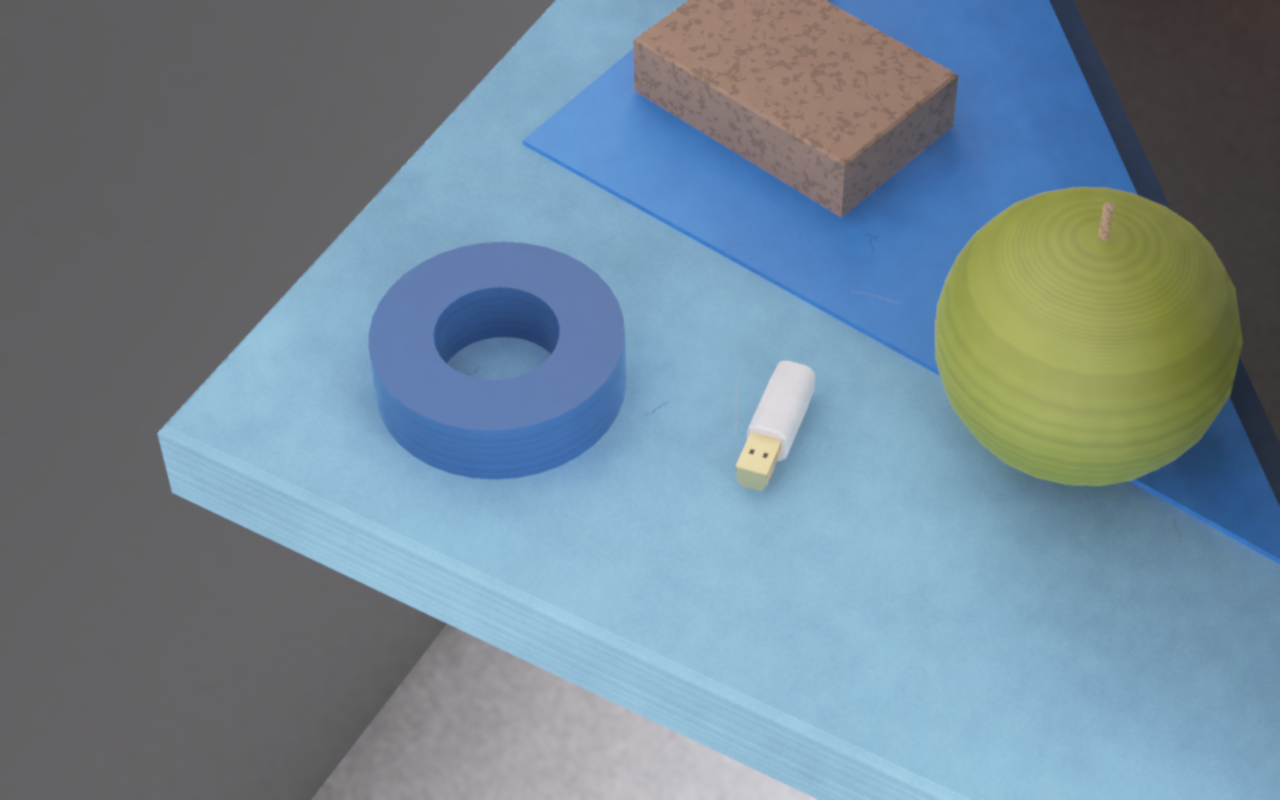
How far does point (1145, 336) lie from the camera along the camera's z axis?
56.9 centimetres

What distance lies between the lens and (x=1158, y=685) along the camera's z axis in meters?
0.580

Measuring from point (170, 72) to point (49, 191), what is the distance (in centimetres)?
9.1

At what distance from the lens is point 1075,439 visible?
578 millimetres

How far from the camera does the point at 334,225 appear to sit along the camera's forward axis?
1.381m

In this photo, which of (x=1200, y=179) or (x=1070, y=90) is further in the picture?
(x=1070, y=90)

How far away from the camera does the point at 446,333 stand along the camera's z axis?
2.110ft

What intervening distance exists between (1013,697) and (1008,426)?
0.063 metres

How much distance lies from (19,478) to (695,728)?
67.8cm

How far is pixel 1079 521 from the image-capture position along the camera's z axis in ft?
2.008

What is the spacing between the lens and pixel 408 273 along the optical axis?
64.5 cm

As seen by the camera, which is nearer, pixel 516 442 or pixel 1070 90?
pixel 516 442

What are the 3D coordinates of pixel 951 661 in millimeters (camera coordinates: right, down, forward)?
(73, 61, 585)

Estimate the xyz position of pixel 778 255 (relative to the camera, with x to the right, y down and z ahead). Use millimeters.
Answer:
(37, -39, 671)

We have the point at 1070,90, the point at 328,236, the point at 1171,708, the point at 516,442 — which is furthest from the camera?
the point at 328,236

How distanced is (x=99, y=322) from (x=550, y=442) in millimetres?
640

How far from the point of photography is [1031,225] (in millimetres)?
586

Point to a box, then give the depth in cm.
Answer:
(798, 91), 68.4 cm
